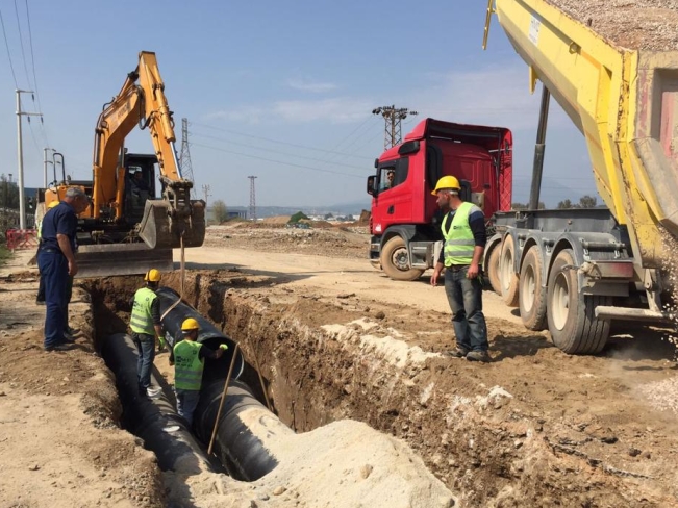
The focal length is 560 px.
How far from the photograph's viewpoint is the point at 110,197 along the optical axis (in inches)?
502

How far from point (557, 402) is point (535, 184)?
6260mm

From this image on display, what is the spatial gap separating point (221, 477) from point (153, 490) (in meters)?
1.20

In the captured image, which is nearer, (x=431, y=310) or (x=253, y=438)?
(x=253, y=438)

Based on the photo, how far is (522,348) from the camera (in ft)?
19.8

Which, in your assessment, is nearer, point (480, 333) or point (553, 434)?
point (553, 434)

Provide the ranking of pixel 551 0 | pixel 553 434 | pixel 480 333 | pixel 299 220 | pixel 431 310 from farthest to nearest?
1. pixel 299 220
2. pixel 431 310
3. pixel 551 0
4. pixel 480 333
5. pixel 553 434

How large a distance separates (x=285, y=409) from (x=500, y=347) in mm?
3790

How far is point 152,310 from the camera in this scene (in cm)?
686

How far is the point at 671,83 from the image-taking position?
4.44 meters

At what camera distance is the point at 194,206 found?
9.23 meters

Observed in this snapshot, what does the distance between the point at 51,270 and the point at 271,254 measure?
572 inches

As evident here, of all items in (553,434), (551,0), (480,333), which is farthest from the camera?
(551,0)

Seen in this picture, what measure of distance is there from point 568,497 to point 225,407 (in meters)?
4.54

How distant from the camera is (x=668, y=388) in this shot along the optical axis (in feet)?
14.7

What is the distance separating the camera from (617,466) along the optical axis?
3.48 meters

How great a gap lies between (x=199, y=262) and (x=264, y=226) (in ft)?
89.6

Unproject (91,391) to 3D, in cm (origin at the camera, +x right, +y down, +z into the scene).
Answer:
(-239, 133, 543)

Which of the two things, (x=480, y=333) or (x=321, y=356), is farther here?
(x=321, y=356)

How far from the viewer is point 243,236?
31.7m

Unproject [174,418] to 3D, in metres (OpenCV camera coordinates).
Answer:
(-1.91, 1.92, 6.54)

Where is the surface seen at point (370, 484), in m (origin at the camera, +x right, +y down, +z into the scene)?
(0.26, 1.94, 4.71)

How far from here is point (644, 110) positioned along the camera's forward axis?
4.46 metres
